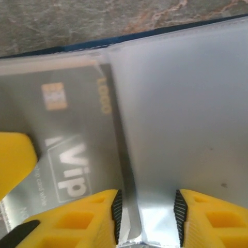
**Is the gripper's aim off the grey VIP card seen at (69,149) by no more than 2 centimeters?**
Nope

